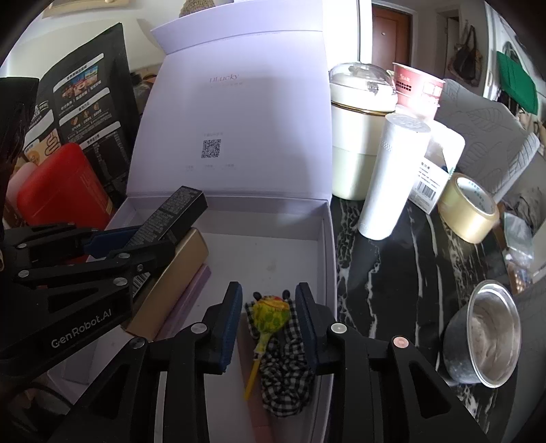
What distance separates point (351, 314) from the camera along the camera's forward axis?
0.165 meters

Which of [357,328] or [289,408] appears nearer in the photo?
[289,408]

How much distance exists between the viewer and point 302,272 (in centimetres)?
19.2

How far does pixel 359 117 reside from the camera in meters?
0.166

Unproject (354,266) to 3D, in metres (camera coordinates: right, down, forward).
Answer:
(0.086, 0.033, 0.195)

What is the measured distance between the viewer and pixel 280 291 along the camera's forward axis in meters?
0.182

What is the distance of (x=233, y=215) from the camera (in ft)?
0.668

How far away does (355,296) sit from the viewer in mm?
175

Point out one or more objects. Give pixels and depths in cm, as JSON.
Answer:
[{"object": "white cylinder", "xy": [392, 177], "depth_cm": 15.6}, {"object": "cream pot", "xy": [355, 136], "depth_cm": 17.9}, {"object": "yellow-green lollipop", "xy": [269, 317], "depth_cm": 13.3}, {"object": "dark marble table", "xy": [403, 273], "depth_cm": 18.3}, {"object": "black-and-white checked cloth", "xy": [286, 371], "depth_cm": 11.8}, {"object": "box lid", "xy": [235, 112], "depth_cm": 18.0}]

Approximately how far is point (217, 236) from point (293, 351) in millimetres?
145

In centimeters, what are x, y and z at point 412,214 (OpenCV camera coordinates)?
(19.2, -2.5, 23.4)

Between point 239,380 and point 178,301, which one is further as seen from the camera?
point 178,301

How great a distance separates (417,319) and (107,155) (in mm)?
391

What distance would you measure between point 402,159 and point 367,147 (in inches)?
2.04

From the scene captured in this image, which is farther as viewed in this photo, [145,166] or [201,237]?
[145,166]

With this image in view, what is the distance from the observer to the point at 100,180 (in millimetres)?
203

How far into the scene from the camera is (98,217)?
167 mm
